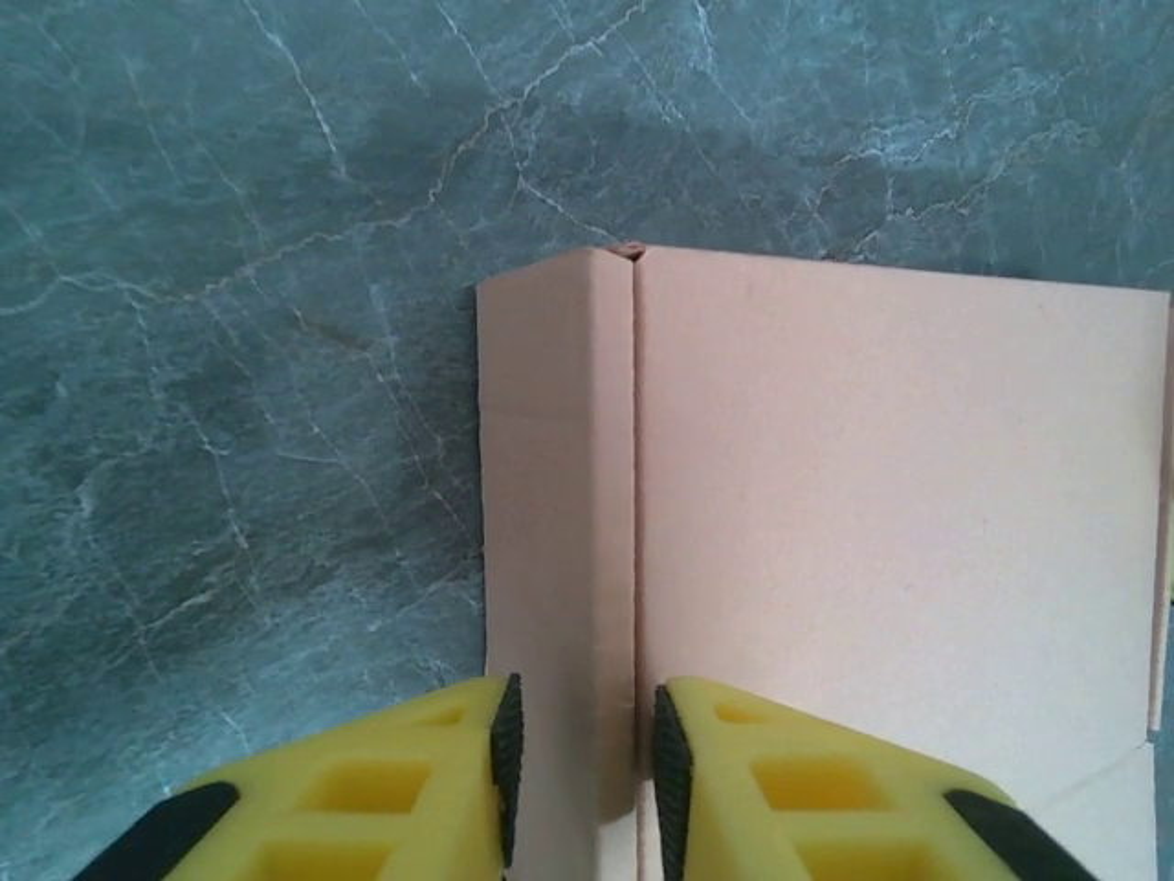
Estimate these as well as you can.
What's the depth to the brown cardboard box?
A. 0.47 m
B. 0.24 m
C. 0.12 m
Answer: C
